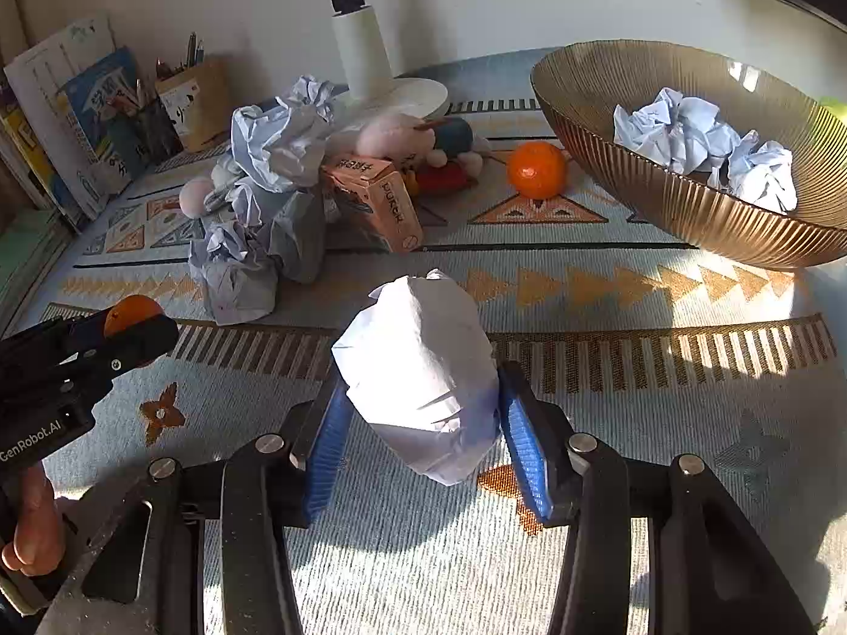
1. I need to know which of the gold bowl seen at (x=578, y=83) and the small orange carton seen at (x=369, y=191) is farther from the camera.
the gold bowl
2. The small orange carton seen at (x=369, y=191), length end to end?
approximately 6.3 cm
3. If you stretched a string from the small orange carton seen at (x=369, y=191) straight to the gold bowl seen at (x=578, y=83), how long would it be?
approximately 20.2 cm
